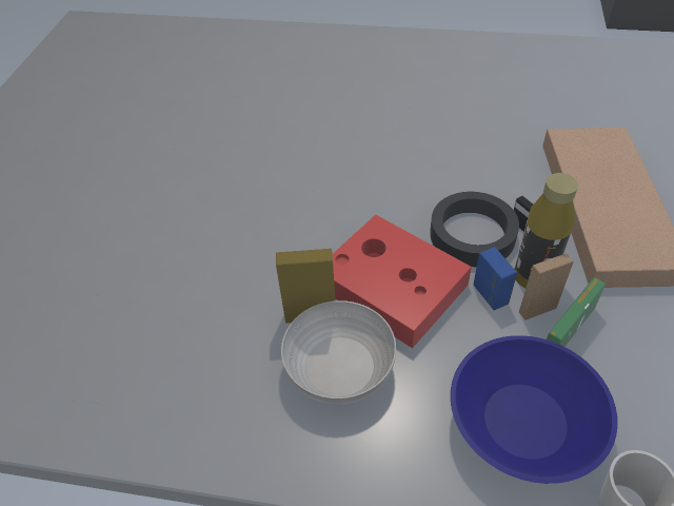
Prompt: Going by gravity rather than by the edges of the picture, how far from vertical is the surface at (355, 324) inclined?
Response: 39 degrees

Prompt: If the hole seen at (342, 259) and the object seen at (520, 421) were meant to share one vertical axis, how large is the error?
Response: 25.0 centimeters

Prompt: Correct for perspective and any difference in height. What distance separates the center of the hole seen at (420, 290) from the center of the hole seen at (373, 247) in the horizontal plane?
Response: 7.8 centimeters

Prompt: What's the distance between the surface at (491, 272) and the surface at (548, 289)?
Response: 5.9 centimeters

